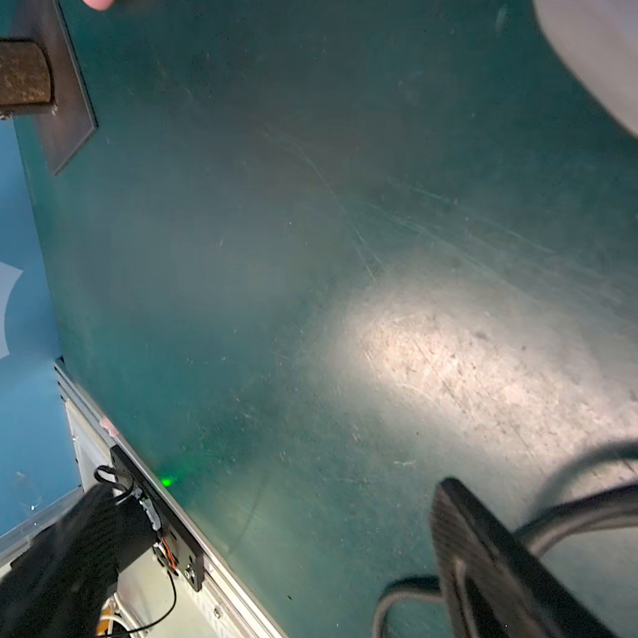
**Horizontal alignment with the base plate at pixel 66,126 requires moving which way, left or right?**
Left!

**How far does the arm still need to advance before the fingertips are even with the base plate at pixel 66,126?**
Roughly 347mm ahead of the tips.

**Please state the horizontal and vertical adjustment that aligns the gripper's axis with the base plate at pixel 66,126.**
The gripper should go 197mm left and 33mm up.

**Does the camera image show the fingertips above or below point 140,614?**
In the camera image, the fingertips are above point 140,614.

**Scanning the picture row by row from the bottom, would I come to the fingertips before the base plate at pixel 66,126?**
Yes.

